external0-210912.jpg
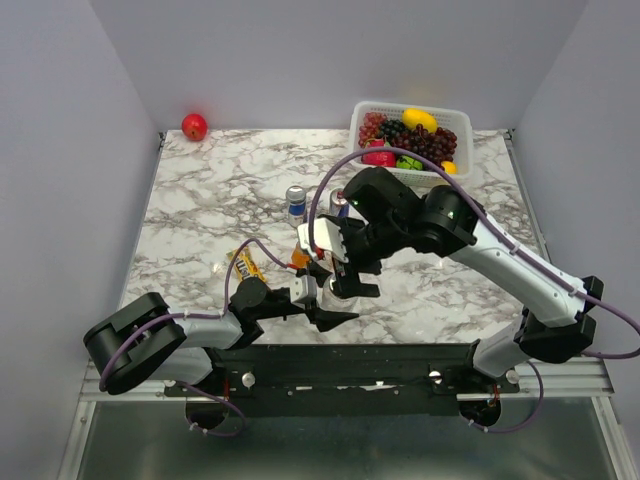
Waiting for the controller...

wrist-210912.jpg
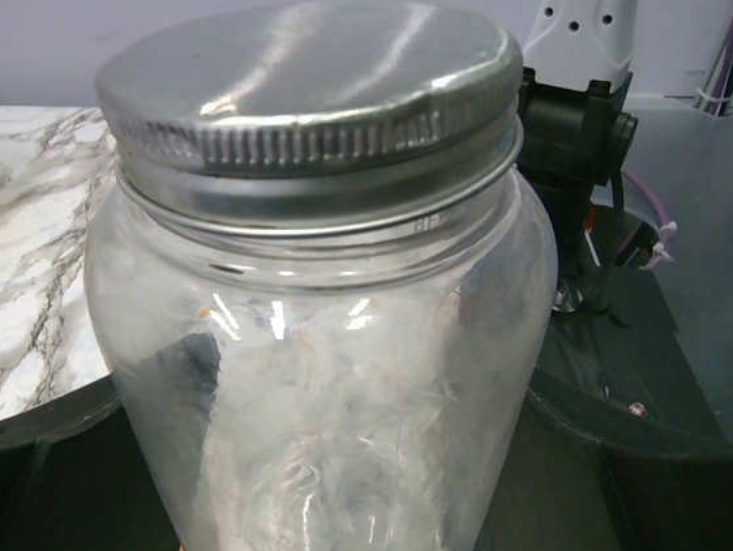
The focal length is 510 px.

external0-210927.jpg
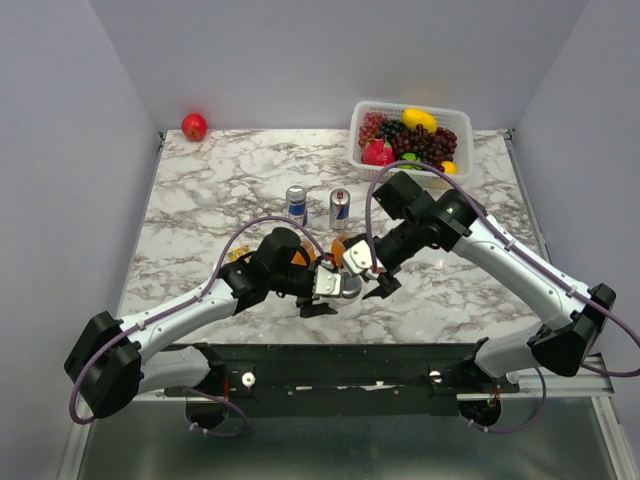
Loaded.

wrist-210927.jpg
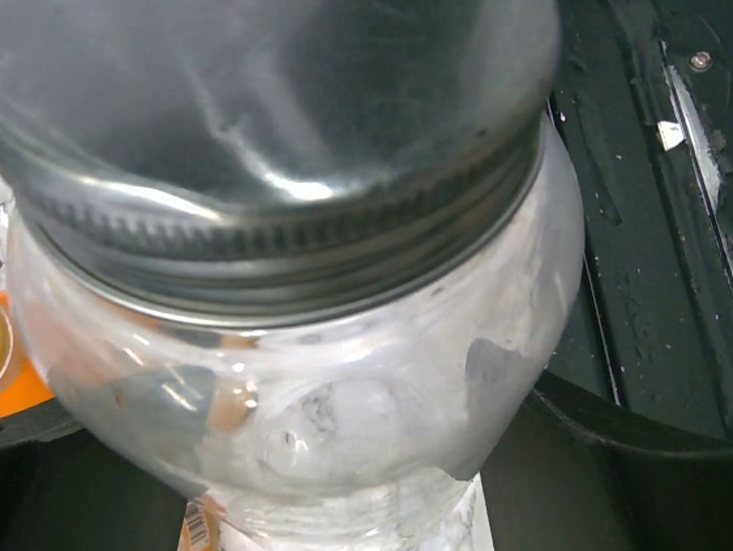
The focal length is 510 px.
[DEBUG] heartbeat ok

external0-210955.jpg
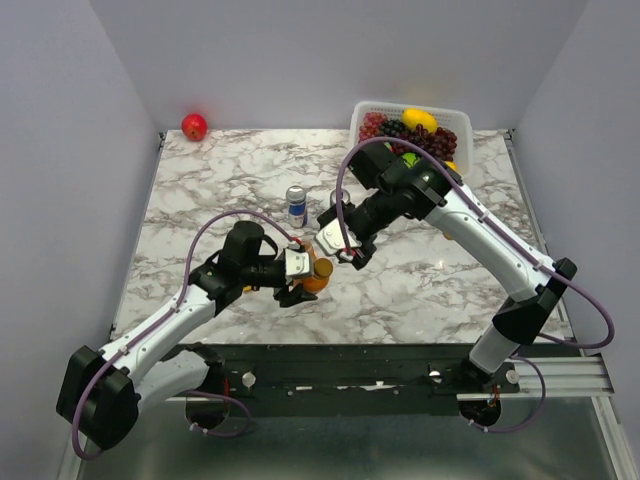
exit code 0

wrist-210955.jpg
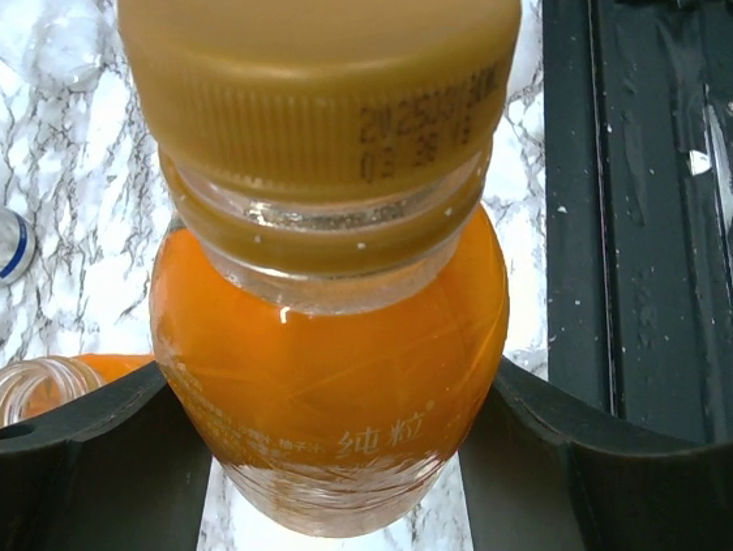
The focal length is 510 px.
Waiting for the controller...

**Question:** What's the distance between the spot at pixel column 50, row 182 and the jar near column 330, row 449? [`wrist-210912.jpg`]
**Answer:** About 0.598 meters, straight-line.

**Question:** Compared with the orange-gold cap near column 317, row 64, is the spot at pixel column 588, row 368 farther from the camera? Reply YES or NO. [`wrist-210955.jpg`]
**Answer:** YES

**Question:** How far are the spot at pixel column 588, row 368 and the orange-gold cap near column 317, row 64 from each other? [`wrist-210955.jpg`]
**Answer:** Roughly 0.280 meters in a straight line.

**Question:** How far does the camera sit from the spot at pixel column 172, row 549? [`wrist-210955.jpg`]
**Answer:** That's 0.102 meters.

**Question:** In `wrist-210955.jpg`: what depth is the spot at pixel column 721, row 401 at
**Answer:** Close to 0.266 meters.

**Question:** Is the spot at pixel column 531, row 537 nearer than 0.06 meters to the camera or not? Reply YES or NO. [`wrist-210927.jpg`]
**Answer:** NO

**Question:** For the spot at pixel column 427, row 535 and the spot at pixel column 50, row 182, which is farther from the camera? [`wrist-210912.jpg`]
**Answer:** The spot at pixel column 50, row 182 is deeper.

